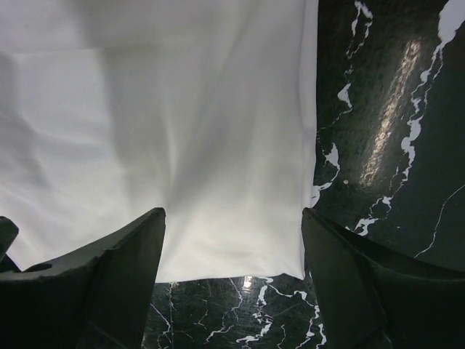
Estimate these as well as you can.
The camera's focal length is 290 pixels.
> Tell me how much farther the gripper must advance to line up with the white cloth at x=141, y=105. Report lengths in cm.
3.6 cm
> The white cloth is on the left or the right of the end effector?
Left
